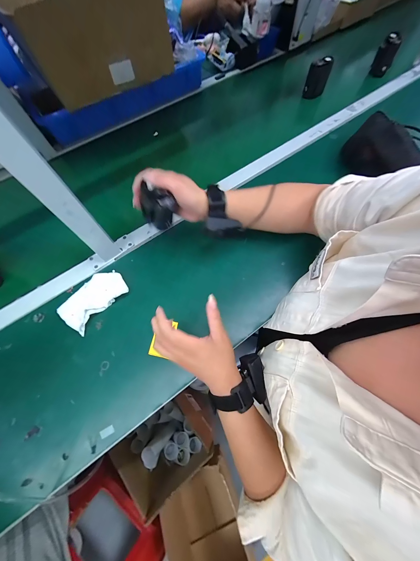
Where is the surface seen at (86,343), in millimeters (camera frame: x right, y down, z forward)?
(-226, 116, 376)

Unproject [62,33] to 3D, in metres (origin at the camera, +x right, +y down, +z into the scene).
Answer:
(-0.318, -0.532, 0.442)

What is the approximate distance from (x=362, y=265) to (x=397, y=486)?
0.179m

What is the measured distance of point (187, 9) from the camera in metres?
0.909

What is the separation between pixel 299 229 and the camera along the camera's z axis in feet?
1.402

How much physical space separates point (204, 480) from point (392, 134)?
129.7cm

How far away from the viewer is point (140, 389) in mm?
338

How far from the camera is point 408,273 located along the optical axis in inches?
5.93

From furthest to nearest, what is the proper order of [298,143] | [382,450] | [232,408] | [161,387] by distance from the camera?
[298,143], [161,387], [232,408], [382,450]

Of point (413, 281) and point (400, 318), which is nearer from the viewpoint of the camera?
point (413, 281)

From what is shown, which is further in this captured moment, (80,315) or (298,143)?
(298,143)

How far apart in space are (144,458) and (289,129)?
1.296 meters

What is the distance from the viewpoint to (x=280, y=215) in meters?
0.417

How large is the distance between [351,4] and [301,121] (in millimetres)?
518

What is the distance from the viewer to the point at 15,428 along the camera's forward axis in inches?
13.07

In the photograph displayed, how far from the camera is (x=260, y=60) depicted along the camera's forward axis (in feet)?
2.540

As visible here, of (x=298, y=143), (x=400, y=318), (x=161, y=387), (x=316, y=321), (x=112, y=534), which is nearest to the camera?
(x=400, y=318)

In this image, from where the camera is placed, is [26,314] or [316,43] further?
[316,43]

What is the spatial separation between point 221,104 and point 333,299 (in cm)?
89.7

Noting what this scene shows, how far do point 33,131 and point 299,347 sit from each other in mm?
816

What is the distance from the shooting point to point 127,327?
39.0cm

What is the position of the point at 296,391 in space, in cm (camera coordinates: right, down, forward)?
(9.5, 12.2, 22.6)

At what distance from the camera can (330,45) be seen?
0.862 metres
